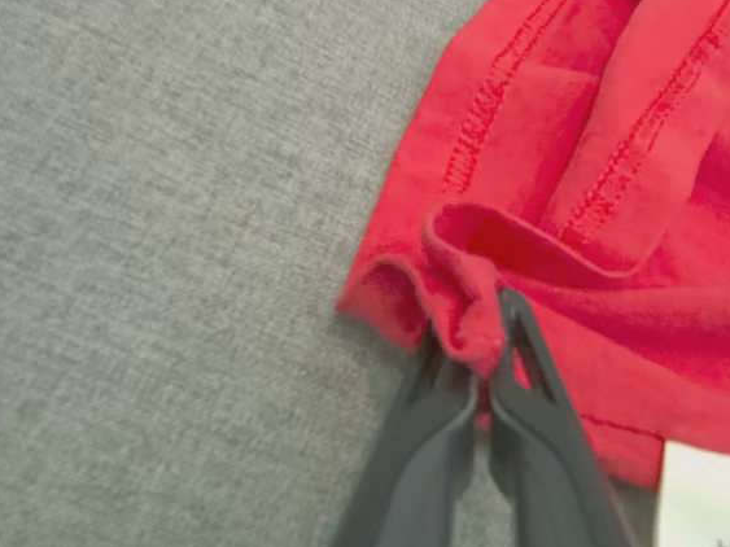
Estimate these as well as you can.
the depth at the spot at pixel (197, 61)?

about 5.1in

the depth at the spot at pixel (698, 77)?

about 5.4in

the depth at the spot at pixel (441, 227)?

about 4.5in

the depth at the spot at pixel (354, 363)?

about 4.3in

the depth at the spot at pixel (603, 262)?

about 4.7in

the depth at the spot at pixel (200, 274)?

about 4.3in

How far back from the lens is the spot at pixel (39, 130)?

about 4.5in

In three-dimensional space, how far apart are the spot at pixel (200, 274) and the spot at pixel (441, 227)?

about 1.7in

